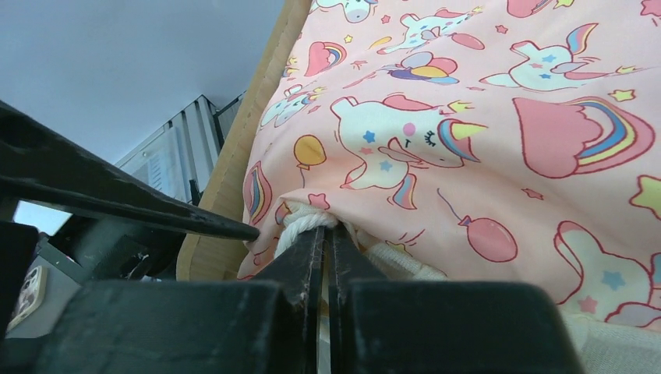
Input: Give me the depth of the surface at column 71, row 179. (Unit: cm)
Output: 8.7 centimetres
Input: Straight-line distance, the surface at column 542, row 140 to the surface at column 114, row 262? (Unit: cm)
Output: 29.4 centimetres
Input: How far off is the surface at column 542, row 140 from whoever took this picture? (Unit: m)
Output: 0.103 metres
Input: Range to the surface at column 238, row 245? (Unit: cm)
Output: 20.9 centimetres
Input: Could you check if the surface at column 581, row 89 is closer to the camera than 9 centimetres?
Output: nope
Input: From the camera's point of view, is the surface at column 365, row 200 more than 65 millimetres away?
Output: yep
